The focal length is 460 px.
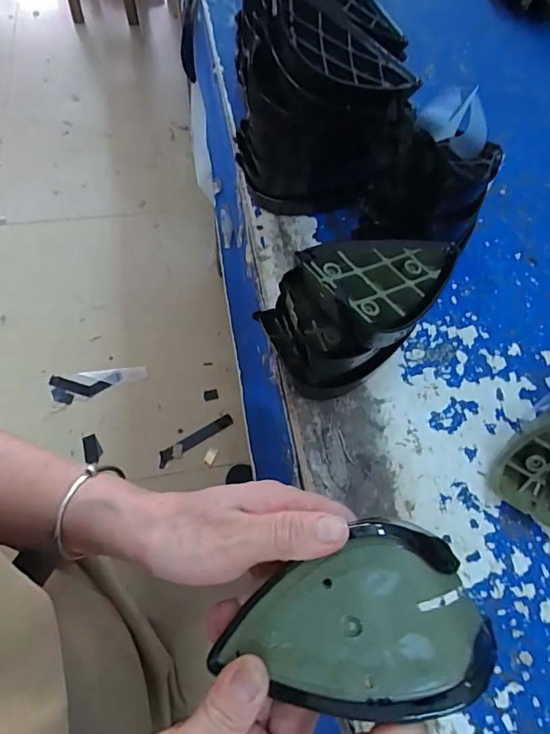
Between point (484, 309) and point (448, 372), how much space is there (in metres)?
0.08

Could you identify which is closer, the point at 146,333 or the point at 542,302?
the point at 542,302

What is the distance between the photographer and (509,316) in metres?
0.42

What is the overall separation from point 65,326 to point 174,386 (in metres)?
0.34

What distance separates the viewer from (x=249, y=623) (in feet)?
0.73

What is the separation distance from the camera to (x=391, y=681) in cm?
19.6

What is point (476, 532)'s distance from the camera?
33.5 centimetres

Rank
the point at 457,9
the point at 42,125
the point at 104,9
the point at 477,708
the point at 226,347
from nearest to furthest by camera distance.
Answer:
the point at 477,708 < the point at 457,9 < the point at 226,347 < the point at 42,125 < the point at 104,9

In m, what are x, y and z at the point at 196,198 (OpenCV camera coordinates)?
(-0.232, -0.496, 1.359)

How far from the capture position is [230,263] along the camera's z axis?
1.843 feet

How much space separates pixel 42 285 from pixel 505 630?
1269mm

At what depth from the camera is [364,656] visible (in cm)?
20.2

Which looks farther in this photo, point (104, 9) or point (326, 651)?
point (104, 9)

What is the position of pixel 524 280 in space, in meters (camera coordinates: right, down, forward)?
(0.242, -0.083, 0.447)

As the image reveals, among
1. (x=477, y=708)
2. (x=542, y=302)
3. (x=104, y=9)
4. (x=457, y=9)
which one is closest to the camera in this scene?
(x=477, y=708)

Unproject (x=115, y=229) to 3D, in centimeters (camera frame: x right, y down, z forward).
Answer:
(-45.9, -39.7, 132.8)

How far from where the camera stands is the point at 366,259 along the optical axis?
33.4 centimetres

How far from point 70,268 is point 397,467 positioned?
1182 mm

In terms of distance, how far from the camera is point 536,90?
1.960 feet

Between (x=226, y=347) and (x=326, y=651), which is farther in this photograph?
(x=226, y=347)

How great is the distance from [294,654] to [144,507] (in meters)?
0.10

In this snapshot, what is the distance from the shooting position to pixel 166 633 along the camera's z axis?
372 millimetres

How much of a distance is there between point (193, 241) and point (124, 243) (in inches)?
7.85
